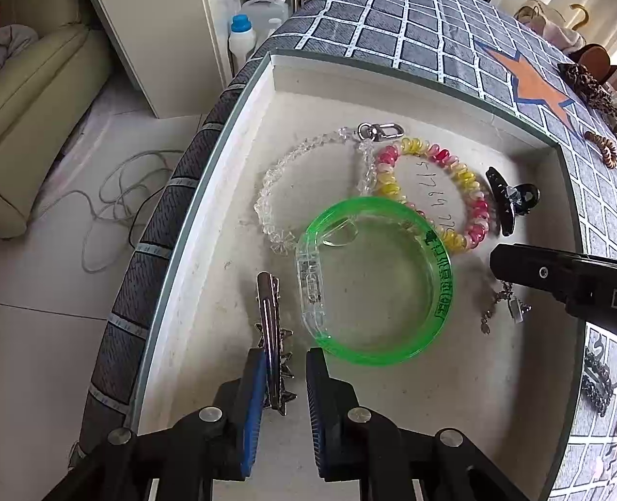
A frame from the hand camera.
point column 455, row 324 depth estimate ... 0.138 metres
point column 513, row 416–point column 399, row 46 distance ... 0.298 metres
point column 454, row 117 camera distance ... 0.172 metres
